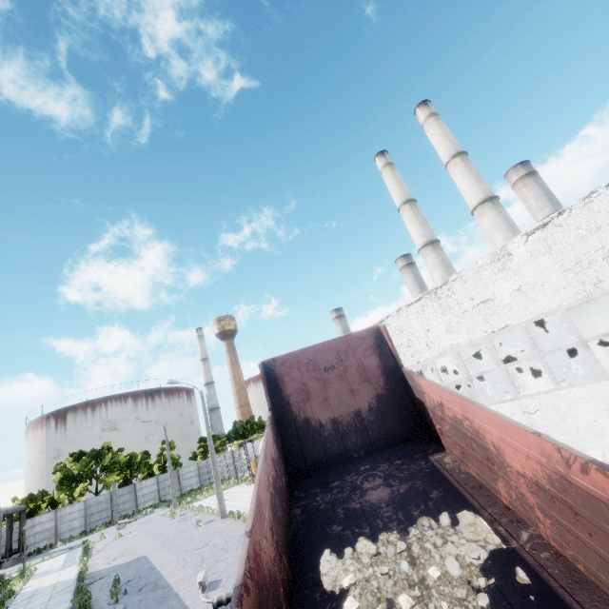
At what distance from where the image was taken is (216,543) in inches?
624

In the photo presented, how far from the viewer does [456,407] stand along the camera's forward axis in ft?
15.1

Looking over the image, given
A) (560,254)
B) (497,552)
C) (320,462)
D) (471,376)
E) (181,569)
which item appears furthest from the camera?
(181,569)

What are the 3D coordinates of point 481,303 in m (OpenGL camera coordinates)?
(6.99, 0.06, -12.06)

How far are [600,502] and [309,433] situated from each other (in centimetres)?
481

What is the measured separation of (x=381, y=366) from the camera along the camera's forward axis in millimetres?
7035

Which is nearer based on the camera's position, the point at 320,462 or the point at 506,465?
the point at 506,465

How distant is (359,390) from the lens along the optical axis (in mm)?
6852

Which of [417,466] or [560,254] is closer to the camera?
[417,466]

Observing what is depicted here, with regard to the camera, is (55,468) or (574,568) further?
(55,468)

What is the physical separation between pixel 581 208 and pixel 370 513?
11.0m

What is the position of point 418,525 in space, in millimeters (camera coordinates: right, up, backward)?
(1519, -2954, -4066)

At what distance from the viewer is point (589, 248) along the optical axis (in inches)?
371

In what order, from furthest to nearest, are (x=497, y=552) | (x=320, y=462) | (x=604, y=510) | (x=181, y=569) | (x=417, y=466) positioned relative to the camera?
(x=181, y=569), (x=320, y=462), (x=417, y=466), (x=497, y=552), (x=604, y=510)

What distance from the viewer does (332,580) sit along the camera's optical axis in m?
3.65

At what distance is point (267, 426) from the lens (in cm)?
558

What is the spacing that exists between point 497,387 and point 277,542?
18247mm

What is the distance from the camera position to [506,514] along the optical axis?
3871mm

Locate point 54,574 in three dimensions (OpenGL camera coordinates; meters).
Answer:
(-17.34, -18.73, -21.14)

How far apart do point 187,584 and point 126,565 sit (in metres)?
8.91

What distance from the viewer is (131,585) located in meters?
13.7

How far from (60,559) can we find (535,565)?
38178 millimetres

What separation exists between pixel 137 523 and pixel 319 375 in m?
37.5
